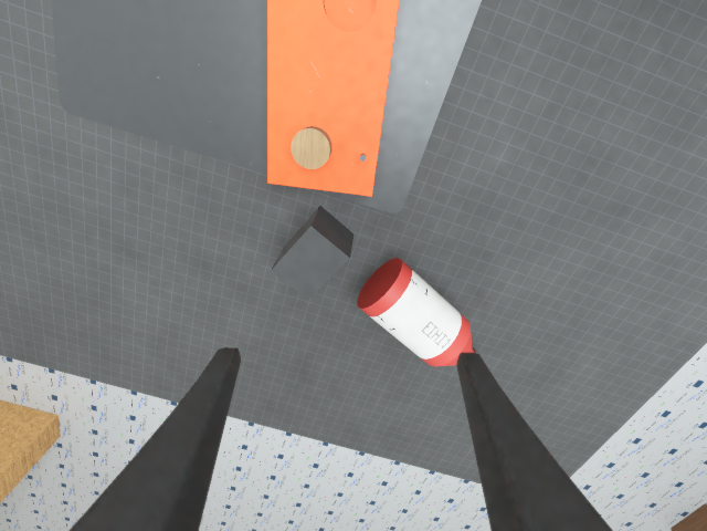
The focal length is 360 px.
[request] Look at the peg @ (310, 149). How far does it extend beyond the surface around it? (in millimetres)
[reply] 16
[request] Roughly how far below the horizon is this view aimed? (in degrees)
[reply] 63
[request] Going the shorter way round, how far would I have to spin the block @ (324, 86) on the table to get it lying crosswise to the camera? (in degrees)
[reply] 84
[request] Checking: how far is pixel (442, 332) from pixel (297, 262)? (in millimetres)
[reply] 168
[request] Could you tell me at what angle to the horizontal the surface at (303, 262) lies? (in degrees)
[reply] 0
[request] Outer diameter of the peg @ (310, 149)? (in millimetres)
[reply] 35
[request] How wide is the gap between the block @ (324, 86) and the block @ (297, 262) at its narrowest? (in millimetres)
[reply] 27
